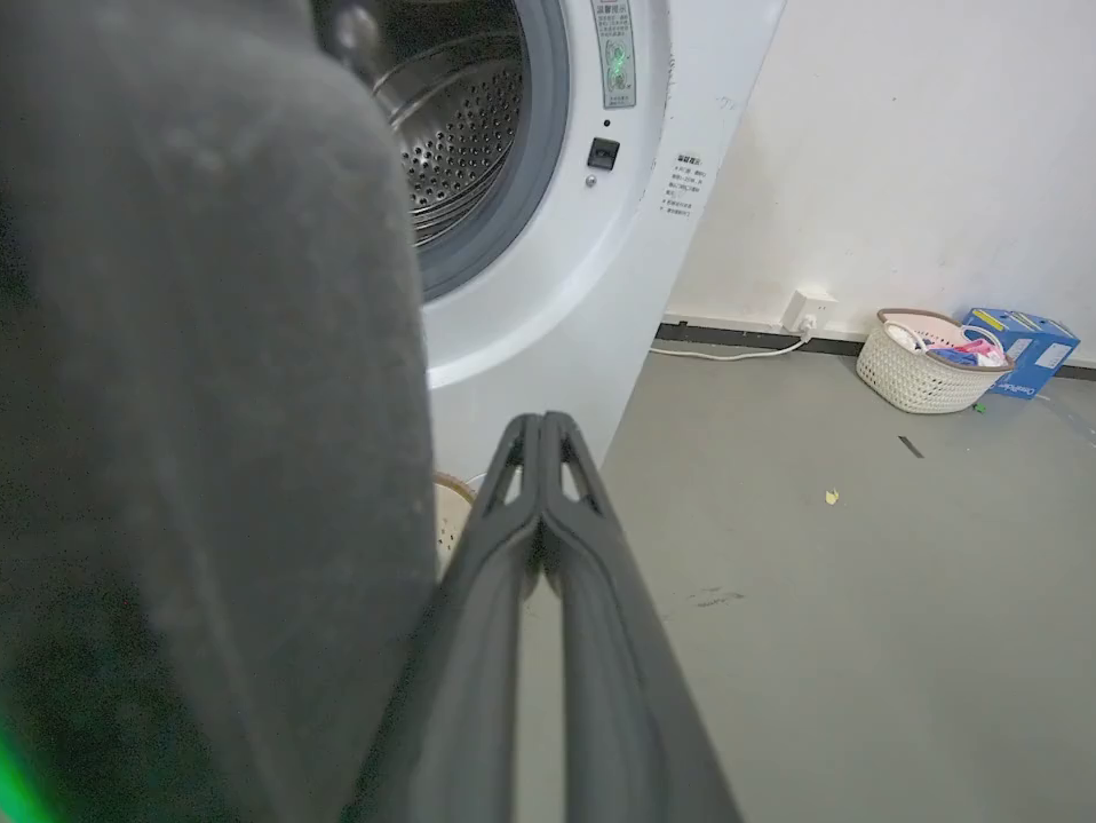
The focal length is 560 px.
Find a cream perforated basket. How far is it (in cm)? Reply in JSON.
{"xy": [929, 385], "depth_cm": 119.9}
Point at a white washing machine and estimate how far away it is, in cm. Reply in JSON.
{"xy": [563, 101], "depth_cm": 40.6}
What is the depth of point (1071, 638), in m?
0.800
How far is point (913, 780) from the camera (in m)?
0.595
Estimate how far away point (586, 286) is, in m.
0.493
